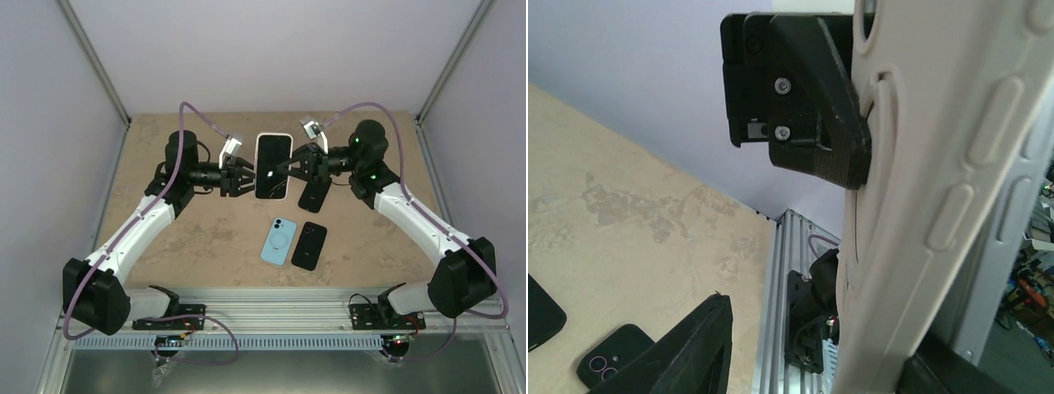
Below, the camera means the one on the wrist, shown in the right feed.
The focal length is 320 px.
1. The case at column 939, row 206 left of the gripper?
No
